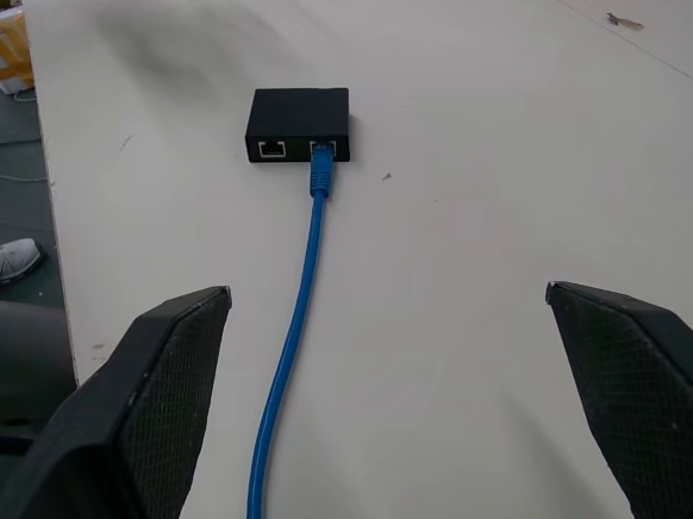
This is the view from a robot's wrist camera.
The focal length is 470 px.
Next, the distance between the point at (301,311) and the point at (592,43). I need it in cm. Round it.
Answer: They're about 30 cm apart.
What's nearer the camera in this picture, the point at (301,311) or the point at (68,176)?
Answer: The point at (301,311) is in front.
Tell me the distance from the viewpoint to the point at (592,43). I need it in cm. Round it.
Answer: Close to 33 cm.
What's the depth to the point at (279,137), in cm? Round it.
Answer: Estimated at 24 cm.
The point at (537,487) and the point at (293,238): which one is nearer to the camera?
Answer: The point at (537,487) is nearer the lens.
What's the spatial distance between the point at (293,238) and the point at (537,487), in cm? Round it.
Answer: About 14 cm, straight-line.
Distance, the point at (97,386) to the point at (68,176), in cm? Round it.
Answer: Roughly 23 cm.
